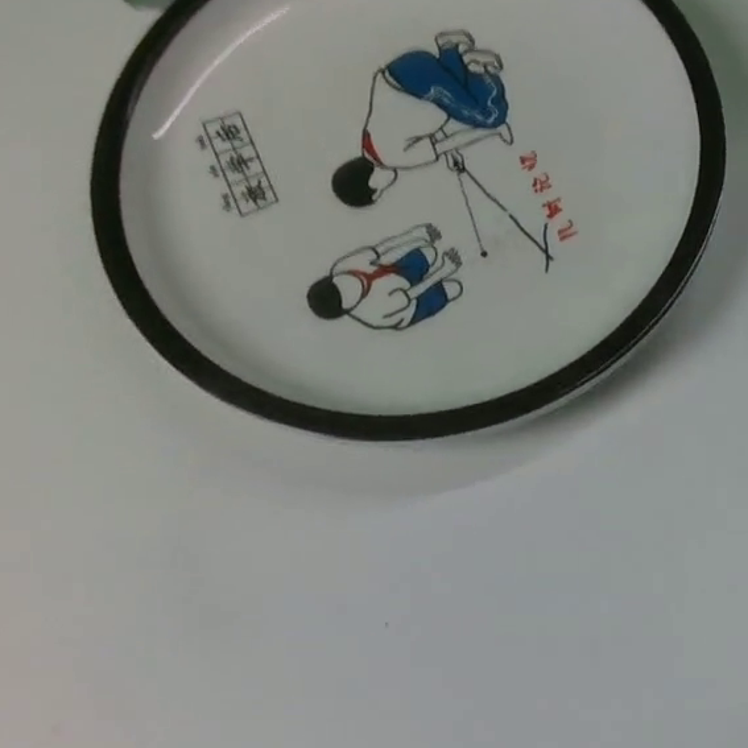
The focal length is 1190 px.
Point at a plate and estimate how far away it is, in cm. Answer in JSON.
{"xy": [410, 158], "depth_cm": 37.2}
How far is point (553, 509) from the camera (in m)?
0.336
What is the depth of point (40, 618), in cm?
33.1
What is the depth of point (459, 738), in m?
0.313
